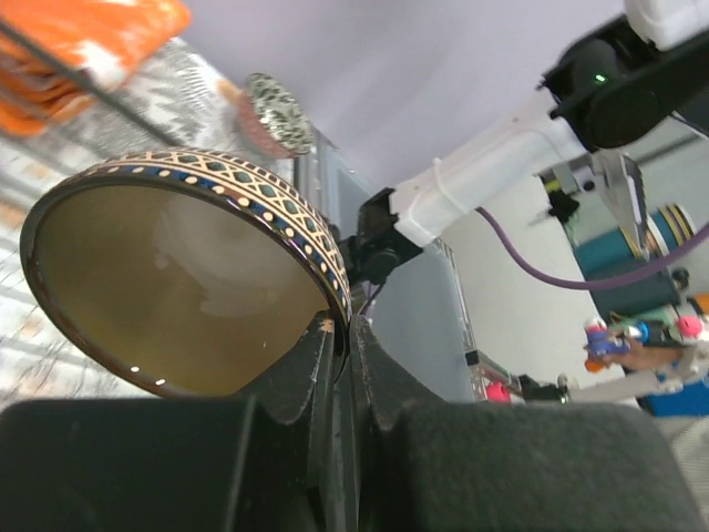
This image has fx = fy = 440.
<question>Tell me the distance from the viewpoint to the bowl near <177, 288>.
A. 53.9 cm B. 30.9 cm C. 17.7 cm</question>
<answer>C</answer>
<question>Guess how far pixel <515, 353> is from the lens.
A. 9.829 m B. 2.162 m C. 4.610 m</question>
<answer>B</answer>
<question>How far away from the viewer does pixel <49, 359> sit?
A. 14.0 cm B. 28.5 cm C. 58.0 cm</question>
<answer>B</answer>
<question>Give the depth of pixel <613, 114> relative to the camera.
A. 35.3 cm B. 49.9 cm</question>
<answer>A</answer>
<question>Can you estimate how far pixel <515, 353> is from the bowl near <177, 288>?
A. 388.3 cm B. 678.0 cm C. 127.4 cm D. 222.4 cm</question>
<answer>D</answer>
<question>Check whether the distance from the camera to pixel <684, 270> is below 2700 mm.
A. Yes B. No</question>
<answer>A</answer>
